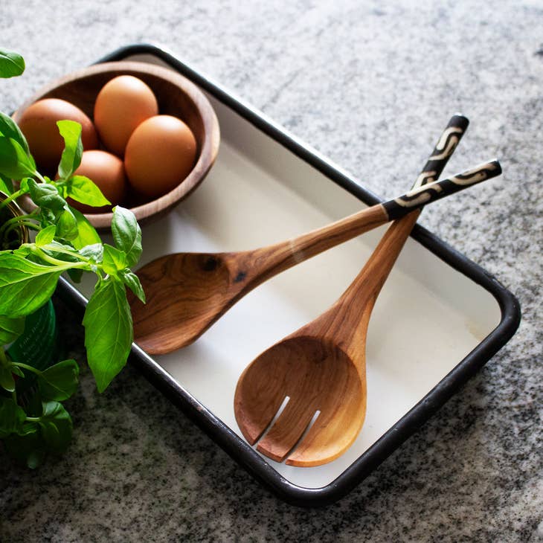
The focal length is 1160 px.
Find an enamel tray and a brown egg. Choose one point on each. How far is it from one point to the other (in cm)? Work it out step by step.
Enamel tray: at (405, 305), depth ~ 83.8 cm
Brown egg: at (159, 155), depth ~ 83.2 cm
Gap across the image ~ 20.8 cm
Depth gap = 83.8 - 83.2 = 0.6 cm
Total distance = sqrt(gap across the image**2 + depth gap**2) = sqrt(20.8**2 + 0.6**2) = 20.8 cm
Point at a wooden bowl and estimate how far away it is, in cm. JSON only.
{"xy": [168, 104], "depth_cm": 88.8}
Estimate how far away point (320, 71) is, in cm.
101.6
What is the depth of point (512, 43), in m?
1.022
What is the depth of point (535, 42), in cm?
102.3
